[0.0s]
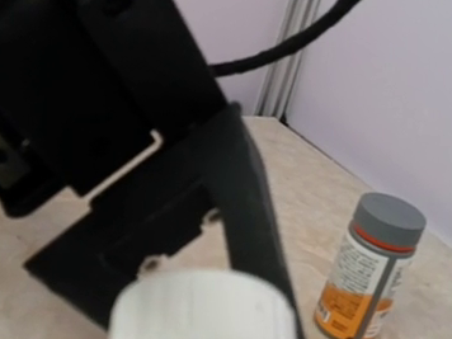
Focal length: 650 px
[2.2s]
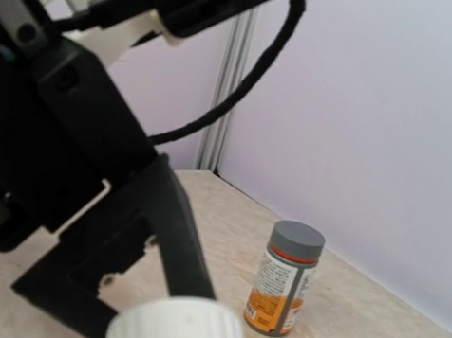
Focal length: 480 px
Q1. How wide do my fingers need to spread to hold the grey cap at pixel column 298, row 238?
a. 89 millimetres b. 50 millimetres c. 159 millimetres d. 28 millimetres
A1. b

